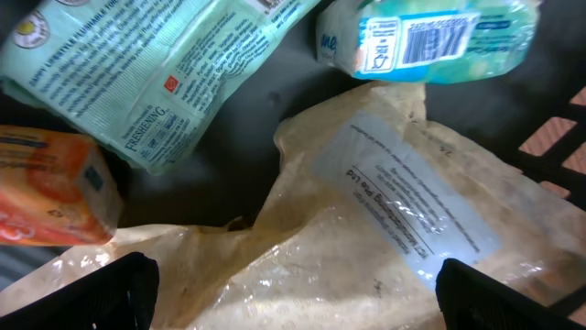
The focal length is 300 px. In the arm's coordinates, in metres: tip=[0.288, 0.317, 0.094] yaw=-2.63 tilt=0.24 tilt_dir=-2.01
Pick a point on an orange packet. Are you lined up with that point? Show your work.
Orange packet: at (59, 197)
Where the gripper would land: (285, 250)
Gap right in the picture ≈ -0.076 m
Gap up in the picture ≈ 0.018 m
Picture right, in the arm's axes = (cos(yaw), sin(yaw)) = (cos(-2.63), sin(-2.63)) = (-0.872, -0.490)
Picture up, in the arm's axes = (-sin(yaw), cos(yaw)) = (0.490, -0.872)
Move = gap right × picture right + gap up × picture up = -0.076 × (-0.872, -0.490) + 0.018 × (0.490, -0.872) = (0.075, 0.022) m
Target = tip + move = (0.288, 0.317) + (0.075, 0.022) = (0.363, 0.339) m
Distance to move = √(0.075² + 0.022²) = 0.078 m
Lined up (within 0.02 m)? 0.078 ≥ 0.02, so no
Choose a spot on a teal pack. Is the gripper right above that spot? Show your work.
Teal pack: at (135, 65)
Where the gripper would land: (285, 250)
Gap right in the picture ≈ -0.049 m
Gap up in the picture ≈ 0.062 m
Picture right, in the arm's axes = (cos(yaw), sin(yaw)) = (cos(-2.63), sin(-2.63)) = (-0.872, -0.490)
Picture up, in the arm's axes = (-sin(yaw), cos(yaw)) = (0.490, -0.872)
Move = gap right × picture right + gap up × picture up = -0.049 × (-0.872, -0.490) + 0.062 × (0.490, -0.872) = (0.073, -0.030) m
Target = tip + move = (0.288, 0.317) + (0.073, -0.030) = (0.361, 0.287) m
Distance to move = √(0.073² + (-0.030)²) = 0.079 m
Lined up (within 0.02 m)? 0.079 ≥ 0.02, so no
